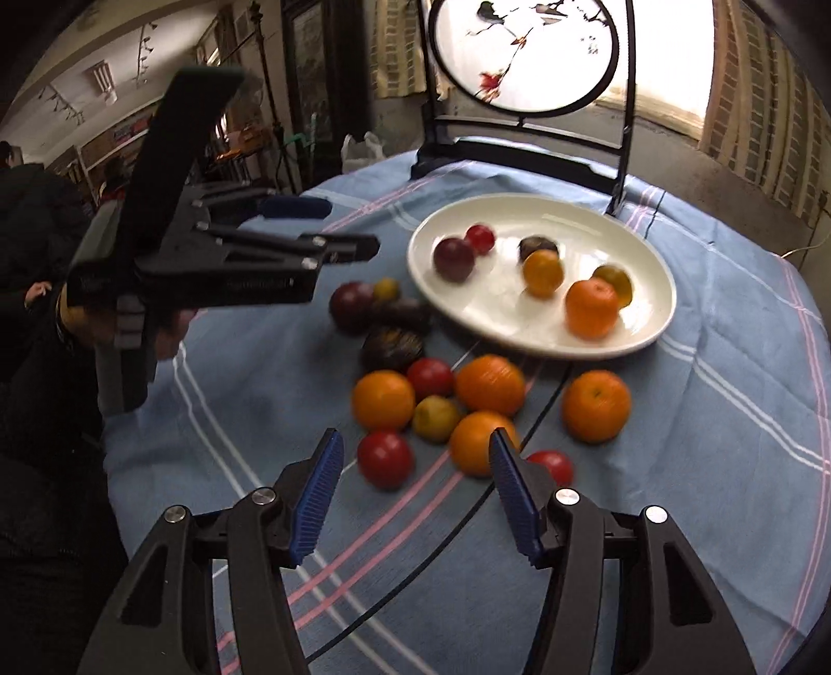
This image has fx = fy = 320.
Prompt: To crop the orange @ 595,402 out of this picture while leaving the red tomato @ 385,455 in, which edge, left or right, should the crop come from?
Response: right

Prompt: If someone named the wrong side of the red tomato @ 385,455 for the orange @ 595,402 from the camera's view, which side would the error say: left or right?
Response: left

